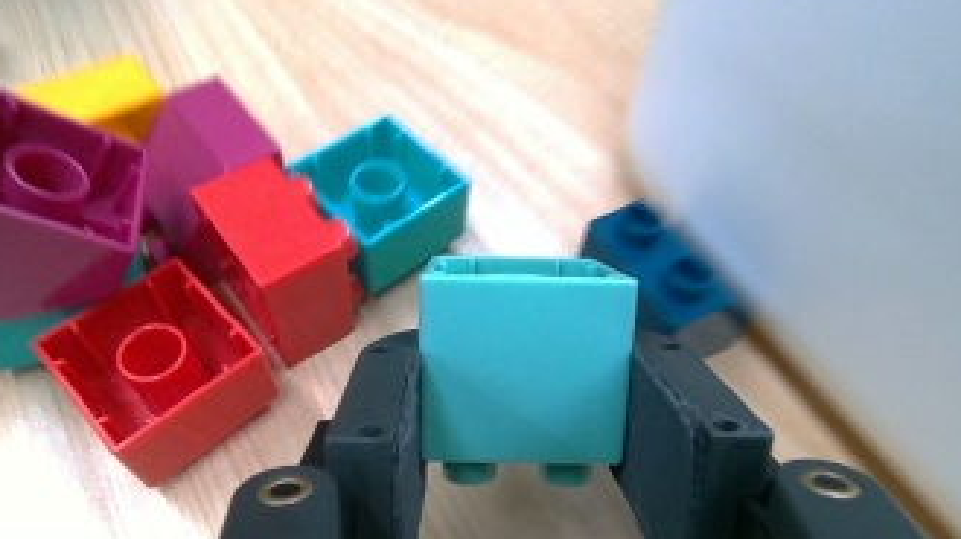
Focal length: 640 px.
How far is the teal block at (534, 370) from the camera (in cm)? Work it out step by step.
Real size ≈ 2.9 cm
Endpoints: (423, 370), (627, 370)
Size in pixels = 627 - 423 = 204 px
Distance from the camera = focal length * real size / size in pixels = 640 * 2.9 / 204 = 9.1 cm
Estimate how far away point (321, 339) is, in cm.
14.6
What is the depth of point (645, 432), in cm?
8.6
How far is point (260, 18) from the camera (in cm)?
21.9
